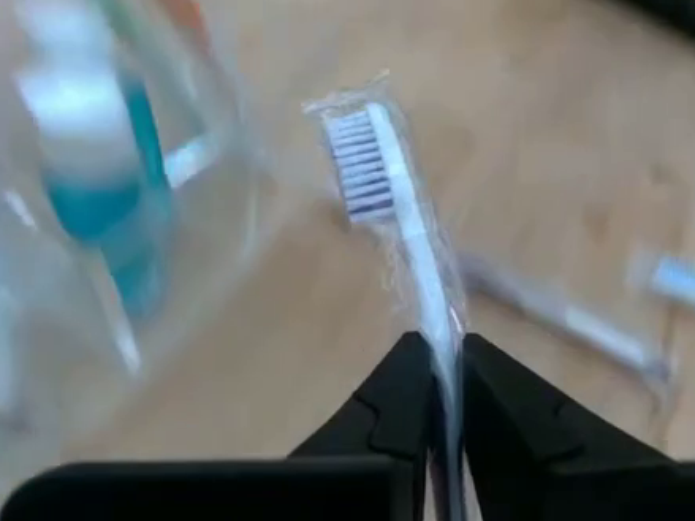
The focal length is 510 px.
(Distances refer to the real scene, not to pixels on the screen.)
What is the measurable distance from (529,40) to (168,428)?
36.6 cm

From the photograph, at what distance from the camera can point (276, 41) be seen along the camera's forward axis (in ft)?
1.050

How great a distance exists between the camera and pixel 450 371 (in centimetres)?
9.4

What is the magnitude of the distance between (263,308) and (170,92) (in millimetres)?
137

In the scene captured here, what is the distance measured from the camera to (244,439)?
0.187m

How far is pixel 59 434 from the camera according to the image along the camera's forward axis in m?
0.178

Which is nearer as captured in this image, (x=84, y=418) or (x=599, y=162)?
(x=84, y=418)

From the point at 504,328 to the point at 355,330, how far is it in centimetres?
7.1

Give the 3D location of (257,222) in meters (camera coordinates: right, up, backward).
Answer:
(-0.041, 0.017, -0.242)

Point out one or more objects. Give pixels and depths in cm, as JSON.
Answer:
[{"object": "wrapped toothbrush", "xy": [393, 209], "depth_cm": 11.4}]

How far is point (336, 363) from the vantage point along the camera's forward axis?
20.9 cm

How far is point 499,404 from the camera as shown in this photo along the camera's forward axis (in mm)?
73

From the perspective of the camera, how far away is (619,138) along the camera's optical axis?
33.8 centimetres

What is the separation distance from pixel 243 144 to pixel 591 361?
0.202m

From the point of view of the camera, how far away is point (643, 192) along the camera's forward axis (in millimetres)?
309

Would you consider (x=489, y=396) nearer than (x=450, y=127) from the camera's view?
Yes

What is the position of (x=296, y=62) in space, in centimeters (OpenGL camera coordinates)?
(-3.0, 11.9, -31.3)

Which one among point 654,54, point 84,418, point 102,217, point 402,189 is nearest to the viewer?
point 402,189
